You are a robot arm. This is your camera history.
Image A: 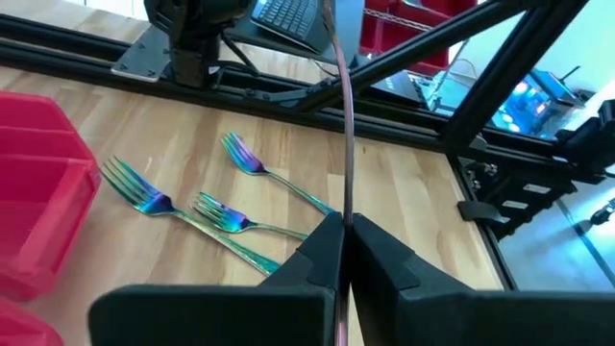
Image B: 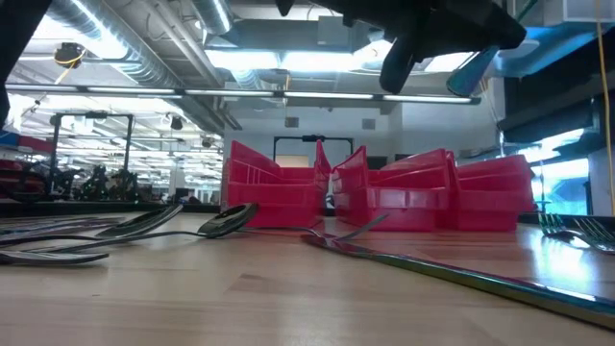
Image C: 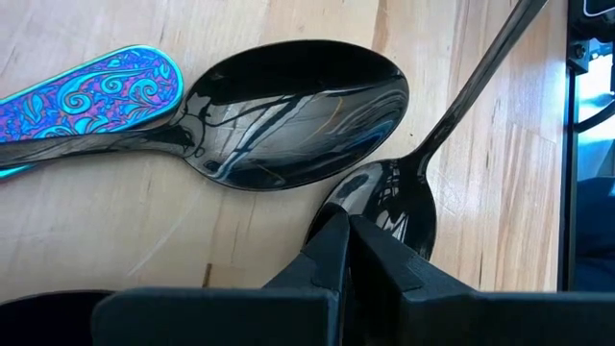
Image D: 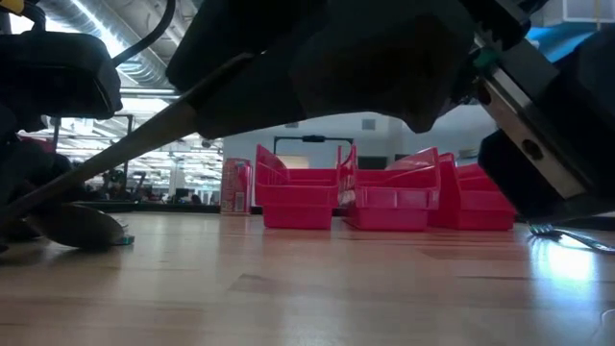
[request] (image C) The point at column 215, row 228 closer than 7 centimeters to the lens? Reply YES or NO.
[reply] NO.
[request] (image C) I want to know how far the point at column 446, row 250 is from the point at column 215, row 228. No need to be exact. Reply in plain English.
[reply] 11 centimeters or so.
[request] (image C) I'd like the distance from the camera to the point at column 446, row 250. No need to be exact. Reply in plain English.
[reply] Around 15 centimeters.
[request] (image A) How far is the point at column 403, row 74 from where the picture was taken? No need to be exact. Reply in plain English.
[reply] The point at column 403, row 74 sits about 52 centimeters away.
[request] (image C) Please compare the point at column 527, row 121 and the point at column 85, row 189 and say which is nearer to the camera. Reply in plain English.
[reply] Pretty sure it's the point at column 85, row 189.
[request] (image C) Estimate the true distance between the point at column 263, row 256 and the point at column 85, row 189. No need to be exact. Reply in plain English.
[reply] About 6 centimeters.
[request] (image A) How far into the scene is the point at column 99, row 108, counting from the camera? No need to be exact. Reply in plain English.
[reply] I'd estimate 34 centimeters.
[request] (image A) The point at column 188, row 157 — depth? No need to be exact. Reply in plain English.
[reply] 33 centimeters, roughly.
